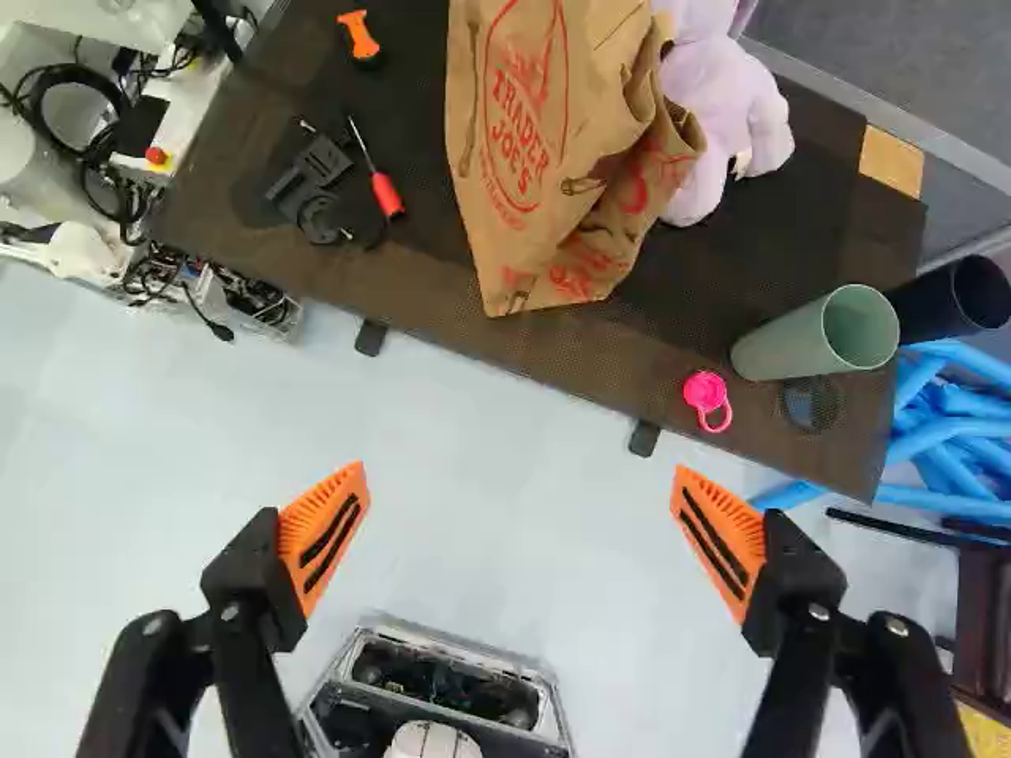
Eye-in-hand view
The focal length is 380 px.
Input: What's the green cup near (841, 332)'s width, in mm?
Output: The breadth of the green cup near (841, 332) is about 76 mm.
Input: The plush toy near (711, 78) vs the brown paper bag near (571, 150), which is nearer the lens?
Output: Looking at the plush toy near (711, 78) and the brown paper bag near (571, 150), what sits nearer the lens is the brown paper bag.
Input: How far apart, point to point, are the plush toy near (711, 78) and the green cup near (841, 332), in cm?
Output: Going straight from the plush toy near (711, 78) to the green cup near (841, 332) covers 34.6 cm.
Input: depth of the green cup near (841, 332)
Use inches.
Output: In camera coordinates, the green cup near (841, 332) has a depth of 17.3 in.
